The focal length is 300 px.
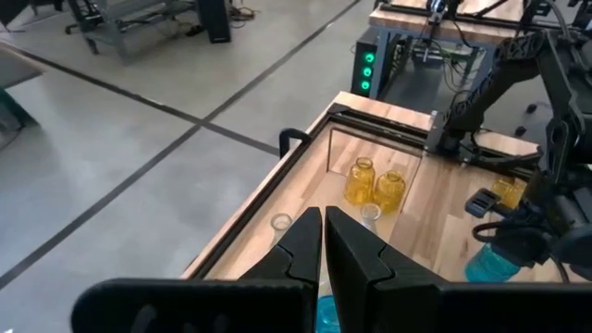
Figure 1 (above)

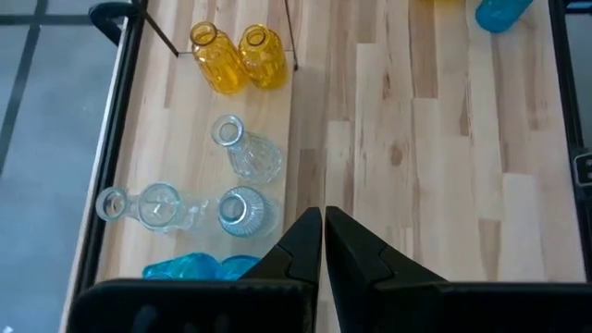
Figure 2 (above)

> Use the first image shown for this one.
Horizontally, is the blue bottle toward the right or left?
right
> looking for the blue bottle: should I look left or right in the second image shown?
right
